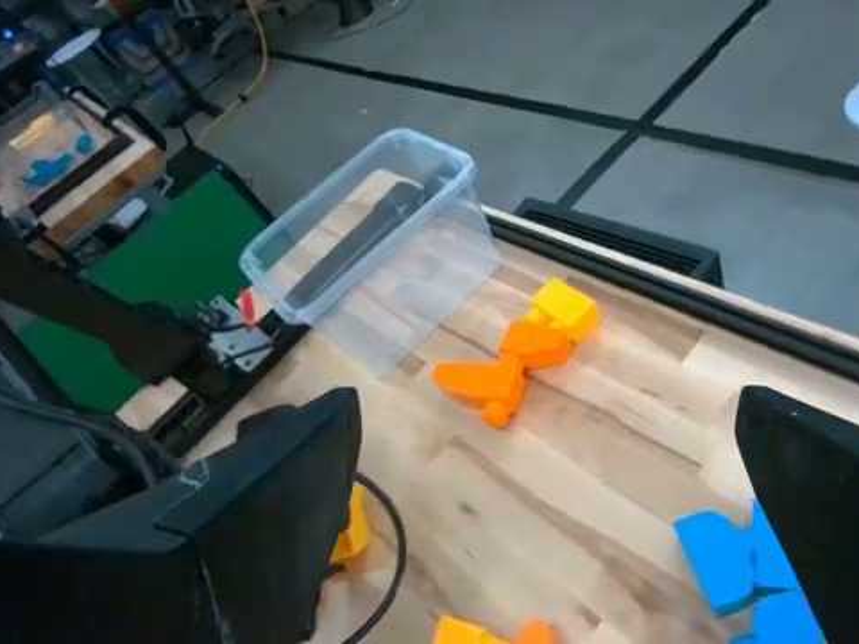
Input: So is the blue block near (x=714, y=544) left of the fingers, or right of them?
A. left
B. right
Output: B
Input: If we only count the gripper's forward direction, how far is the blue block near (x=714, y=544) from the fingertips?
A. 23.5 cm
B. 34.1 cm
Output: A
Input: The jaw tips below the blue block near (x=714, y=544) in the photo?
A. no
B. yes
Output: A
